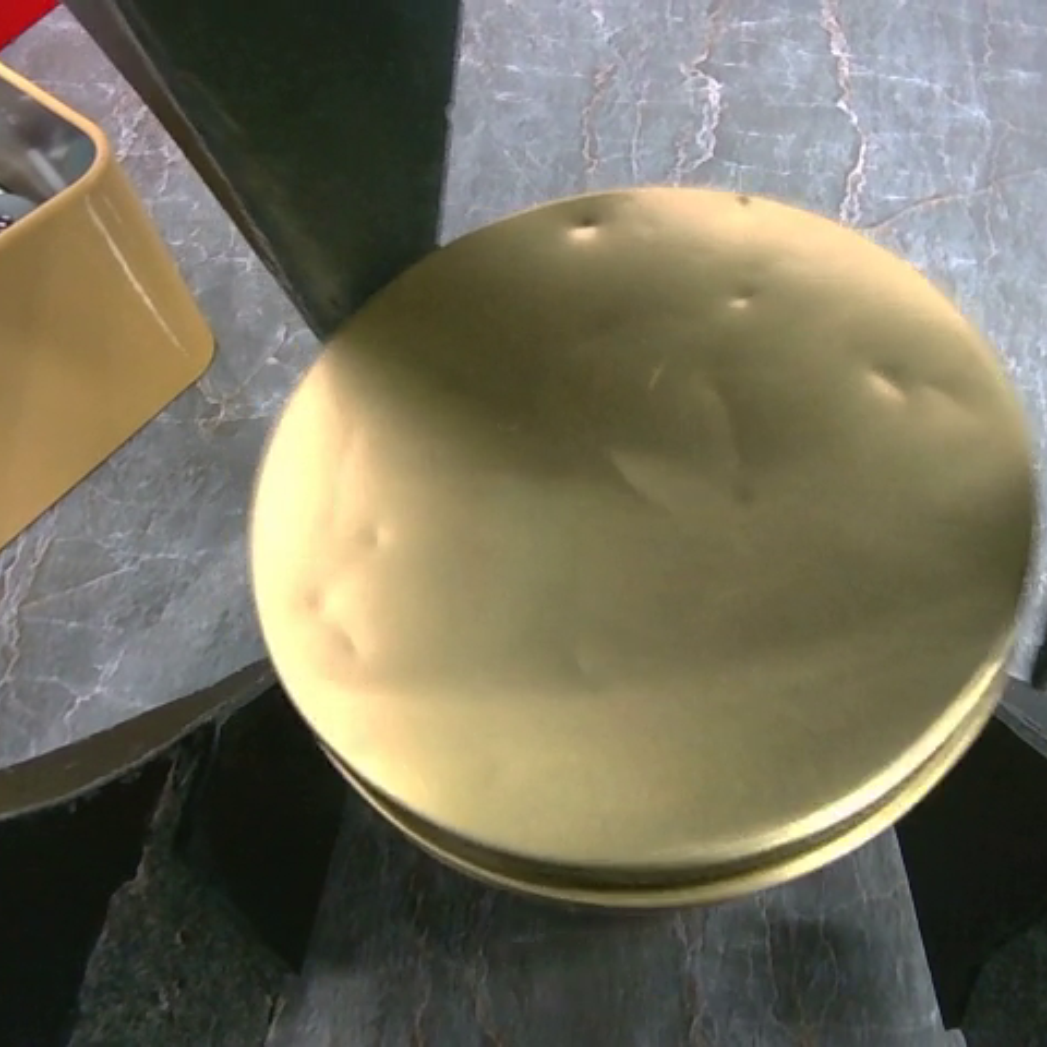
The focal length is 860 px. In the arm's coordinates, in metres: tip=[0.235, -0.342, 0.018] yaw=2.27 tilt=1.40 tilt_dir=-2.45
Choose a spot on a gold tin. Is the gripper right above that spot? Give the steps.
Gold tin: pixel (62, 332)
Going straight down, the gripper lands at: (616, 633)
Error right in the picture: about -0.096 m
Error up in the picture: about 0.044 m
Picture right, in the arm's axes = (cos(yaw), sin(yaw)) = (cos(2.27), sin(2.27)) = (-0.644, 0.765)
Picture up, in the arm's axes = (-sin(yaw), cos(yaw)) = (-0.765, -0.644)
Move = error right * picture right + error up * picture up = -0.096 * (-0.644, 0.765) + 0.044 * (-0.765, -0.644) = (0.028, -0.102) m
New position = tip + move = (0.235, -0.342) + (0.028, -0.102) = (0.263, -0.444) m
Distance to move = sqrt(0.028^2 + (-0.102)^2) = 0.106 m
Lined up (within 0.02 m)? 0.106 >= 0.02, so no
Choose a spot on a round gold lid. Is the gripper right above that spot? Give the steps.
Round gold lid: pixel (644, 507)
Going straight down, the gripper lands at: (616, 633)
Error right in the picture: about 0.001 m
Error up in the picture: about -0.014 m (as if seen from straight overhead; perspective puts the point's pixel above the landing spot)
Picture right, in the arm's axes = (cos(yaw), sin(yaw)) = (cos(2.27), sin(2.27)) = (-0.644, 0.765)
Picture up, in the arm's axes = (-sin(yaw), cos(yaw)) = (-0.765, -0.644)
Move = error right * picture right + error up * picture up = 0.001 * (-0.644, 0.765) + (-0.014) * (-0.765, -0.644) = (0.010, 0.010) m
New position = tip + move = (0.235, -0.342) + (0.010, 0.010) = (0.245, -0.332) m
Distance to move = sqrt(0.010^2 + 0.010^2) = 0.014 m
Lined up (within 0.02 m)? 0.014 < 0.02, so yes
